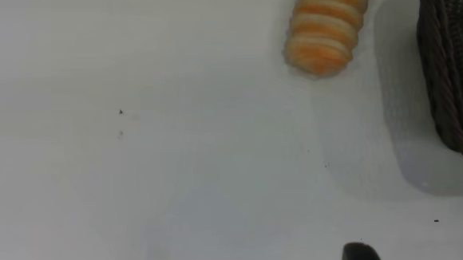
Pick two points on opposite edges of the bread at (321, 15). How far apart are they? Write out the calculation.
Real size ≈ 6.4 cm
Edge pixels: (293, 8), (360, 26)
Size in pixels = √((360 − 293)² + (26 − 8)²) = 69 px
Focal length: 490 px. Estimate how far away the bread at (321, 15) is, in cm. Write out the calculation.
Depth = focal length × real size / size in pixels = 490 × 6.4 / 69 = 45.4 cm
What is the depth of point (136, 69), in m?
0.460
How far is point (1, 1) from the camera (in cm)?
47.2
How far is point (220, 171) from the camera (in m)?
0.438
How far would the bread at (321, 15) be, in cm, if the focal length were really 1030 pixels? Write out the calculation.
Depth = focal length × real size / size in pixels = 1030 × 6.4 / 69 = 95.5 cm
